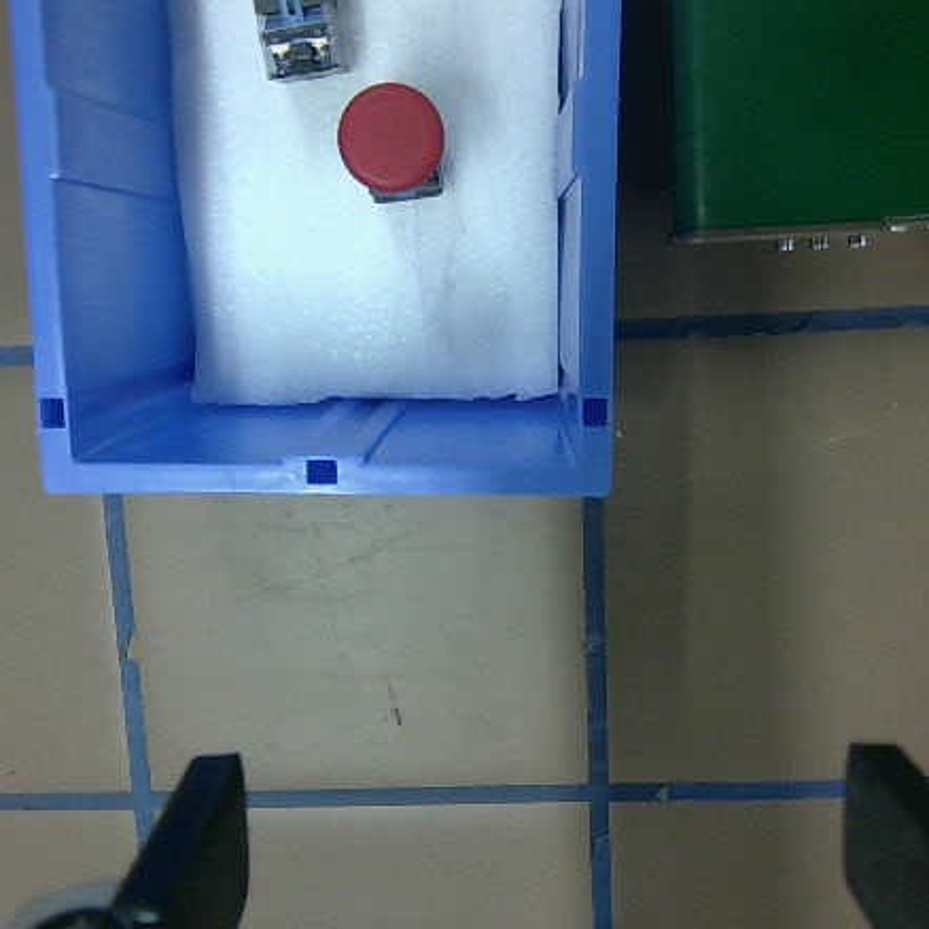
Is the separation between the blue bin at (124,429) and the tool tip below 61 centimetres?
yes

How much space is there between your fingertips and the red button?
25.4 centimetres

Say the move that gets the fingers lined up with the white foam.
left 7.3 centimetres, up 8.3 centimetres

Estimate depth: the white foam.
43.9 centimetres

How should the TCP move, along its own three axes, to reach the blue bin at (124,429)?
left 14.7 centimetres, up 2.9 centimetres, forward 23.0 centimetres

